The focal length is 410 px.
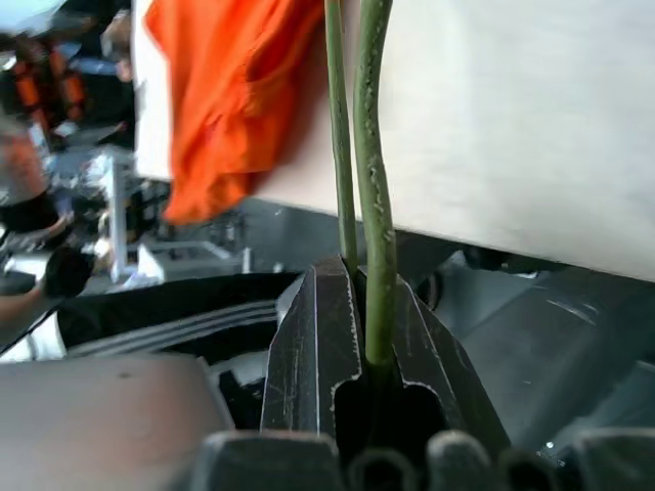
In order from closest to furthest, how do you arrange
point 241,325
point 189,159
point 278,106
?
point 278,106
point 189,159
point 241,325

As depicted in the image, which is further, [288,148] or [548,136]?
[288,148]

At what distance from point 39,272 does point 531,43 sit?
19.27 inches

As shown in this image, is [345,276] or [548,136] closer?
[345,276]

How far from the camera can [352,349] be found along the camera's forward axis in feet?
0.197

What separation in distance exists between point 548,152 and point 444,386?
8.8cm

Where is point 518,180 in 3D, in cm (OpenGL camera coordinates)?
(5.9, 1.9, -12.2)

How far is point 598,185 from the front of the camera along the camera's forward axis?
105 mm

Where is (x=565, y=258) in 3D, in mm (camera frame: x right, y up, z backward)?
(71, -4, -117)

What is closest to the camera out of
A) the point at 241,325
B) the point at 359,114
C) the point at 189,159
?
the point at 359,114

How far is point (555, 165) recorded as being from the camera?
0.113 metres

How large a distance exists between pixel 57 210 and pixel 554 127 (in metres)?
0.488

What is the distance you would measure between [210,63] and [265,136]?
95 millimetres

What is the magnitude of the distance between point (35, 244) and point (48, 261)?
24 millimetres

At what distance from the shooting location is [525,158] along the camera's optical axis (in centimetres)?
12.1

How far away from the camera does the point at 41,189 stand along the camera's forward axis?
0.422m

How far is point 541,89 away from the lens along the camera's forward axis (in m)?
0.116

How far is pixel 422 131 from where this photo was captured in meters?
0.153

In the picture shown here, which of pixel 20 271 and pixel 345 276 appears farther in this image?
pixel 20 271

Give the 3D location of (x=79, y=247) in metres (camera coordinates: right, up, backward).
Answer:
(-0.285, -0.003, -0.471)

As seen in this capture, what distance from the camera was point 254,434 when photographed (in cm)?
4.7

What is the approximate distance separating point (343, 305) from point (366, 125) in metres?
0.029

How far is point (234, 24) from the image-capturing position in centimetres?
24.7
